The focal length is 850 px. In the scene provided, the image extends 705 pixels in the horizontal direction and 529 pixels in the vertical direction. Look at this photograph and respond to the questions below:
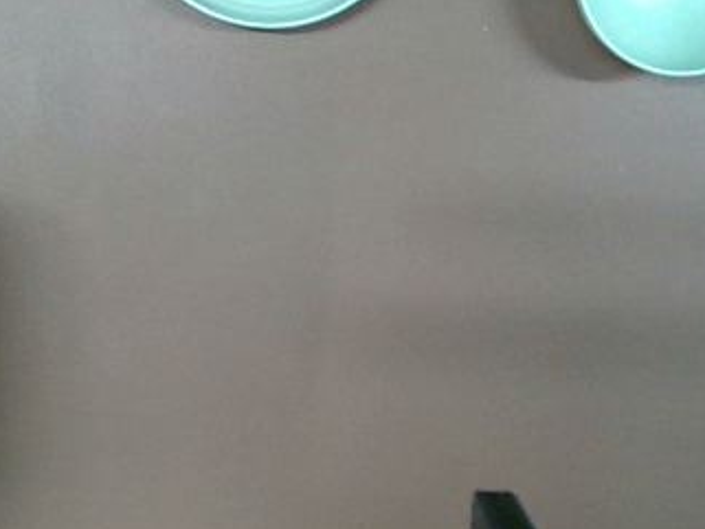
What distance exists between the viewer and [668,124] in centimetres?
60.4

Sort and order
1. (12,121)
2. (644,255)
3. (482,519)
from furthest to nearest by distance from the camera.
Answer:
(644,255) > (12,121) > (482,519)

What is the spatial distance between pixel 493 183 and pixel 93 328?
30.4cm

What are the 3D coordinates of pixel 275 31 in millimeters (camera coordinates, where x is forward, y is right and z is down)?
(577, -53, -161)

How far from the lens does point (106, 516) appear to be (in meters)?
0.633

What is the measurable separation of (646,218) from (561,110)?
0.098 m

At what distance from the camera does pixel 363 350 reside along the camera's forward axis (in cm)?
62.1

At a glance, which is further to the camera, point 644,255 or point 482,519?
point 644,255

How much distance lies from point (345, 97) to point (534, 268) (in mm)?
180

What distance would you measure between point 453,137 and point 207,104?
0.173m

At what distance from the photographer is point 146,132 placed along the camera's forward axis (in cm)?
58.4

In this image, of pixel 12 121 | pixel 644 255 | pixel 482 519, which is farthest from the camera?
pixel 644 255

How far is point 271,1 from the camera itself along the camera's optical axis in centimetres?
56.3

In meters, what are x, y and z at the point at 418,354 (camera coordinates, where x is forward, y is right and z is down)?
(0.623, 0.046, 0.064)

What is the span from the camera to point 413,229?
60.7 cm

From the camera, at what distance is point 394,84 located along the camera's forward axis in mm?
588

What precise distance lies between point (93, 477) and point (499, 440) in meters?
0.300

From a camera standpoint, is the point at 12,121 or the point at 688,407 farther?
the point at 688,407

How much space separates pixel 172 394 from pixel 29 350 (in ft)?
0.358

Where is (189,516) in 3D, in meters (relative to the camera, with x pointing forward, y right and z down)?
(0.637, -0.122, 0.188)

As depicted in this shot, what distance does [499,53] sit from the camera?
588 mm

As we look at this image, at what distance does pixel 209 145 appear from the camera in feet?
1.929

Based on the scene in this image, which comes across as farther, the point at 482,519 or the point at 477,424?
the point at 477,424
